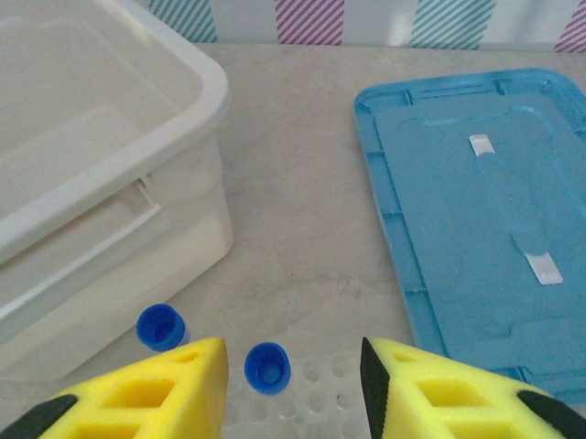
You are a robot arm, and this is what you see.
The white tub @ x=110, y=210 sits 0.169 meters from the camera.
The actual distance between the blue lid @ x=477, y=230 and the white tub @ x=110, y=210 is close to 0.291 meters.
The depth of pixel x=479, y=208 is 0.327 meters.
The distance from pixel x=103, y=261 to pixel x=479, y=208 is 0.309 meters.
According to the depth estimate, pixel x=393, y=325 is 0.283 meters from the camera.
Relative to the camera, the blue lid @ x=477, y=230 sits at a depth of 0.316 meters.
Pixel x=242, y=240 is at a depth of 0.332 meters.
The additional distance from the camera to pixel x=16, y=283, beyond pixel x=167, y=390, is 0.086 meters.
